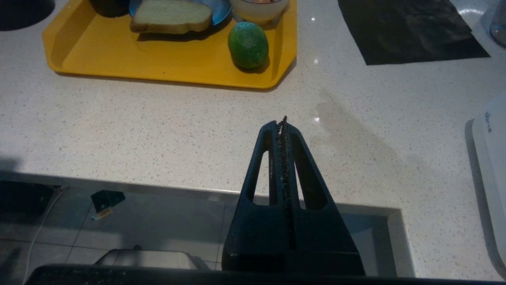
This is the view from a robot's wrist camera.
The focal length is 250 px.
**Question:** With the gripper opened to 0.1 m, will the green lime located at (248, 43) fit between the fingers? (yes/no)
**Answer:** yes

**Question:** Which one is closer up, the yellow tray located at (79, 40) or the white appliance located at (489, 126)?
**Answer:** The white appliance is in front.

